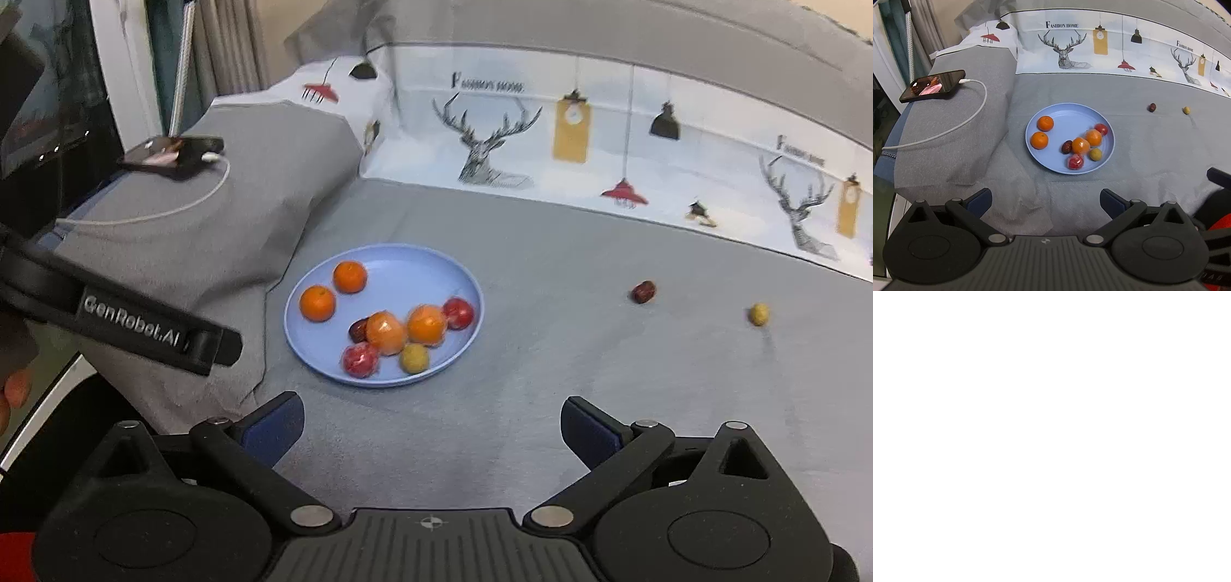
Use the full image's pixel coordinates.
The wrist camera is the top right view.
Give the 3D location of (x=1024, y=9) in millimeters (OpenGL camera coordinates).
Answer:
(-88, 521, -453)

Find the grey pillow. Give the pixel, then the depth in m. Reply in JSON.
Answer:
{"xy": [962, 134], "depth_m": 0.233}

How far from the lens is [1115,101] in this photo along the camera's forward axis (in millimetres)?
448

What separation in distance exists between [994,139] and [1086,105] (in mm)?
272

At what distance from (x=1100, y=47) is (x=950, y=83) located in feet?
1.869

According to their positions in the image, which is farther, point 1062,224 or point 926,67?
point 926,67

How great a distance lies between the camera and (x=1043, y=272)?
0.140ft

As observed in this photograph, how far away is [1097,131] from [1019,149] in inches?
6.79

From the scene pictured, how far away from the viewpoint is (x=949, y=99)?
0.829ft

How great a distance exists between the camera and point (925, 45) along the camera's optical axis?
527mm

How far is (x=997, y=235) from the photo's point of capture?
6.1cm

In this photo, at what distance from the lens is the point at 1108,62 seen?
1.837ft

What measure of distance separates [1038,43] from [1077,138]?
461 mm

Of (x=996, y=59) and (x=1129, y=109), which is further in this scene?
(x=1129, y=109)

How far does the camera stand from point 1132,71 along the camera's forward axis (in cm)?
53.9

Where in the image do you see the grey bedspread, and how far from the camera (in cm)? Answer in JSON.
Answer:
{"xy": [1130, 143], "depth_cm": 36.3}

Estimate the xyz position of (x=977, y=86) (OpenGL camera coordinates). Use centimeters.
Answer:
(-13.8, 12.3, -28.9)

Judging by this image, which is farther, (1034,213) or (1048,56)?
(1048,56)

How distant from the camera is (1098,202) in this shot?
293mm
